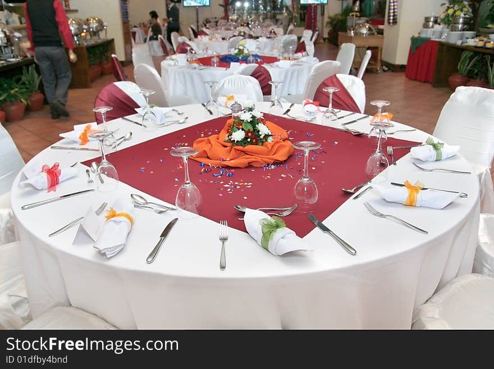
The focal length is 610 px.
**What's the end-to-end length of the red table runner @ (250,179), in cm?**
Around 99.9 cm.

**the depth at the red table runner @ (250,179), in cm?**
Around 184.8 cm.

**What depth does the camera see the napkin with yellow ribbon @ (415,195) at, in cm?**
Around 164.1 cm.

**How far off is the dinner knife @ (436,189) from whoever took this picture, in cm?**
Around 174.1 cm.

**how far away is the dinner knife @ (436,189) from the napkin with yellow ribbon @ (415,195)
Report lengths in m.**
Around 0.133 m.

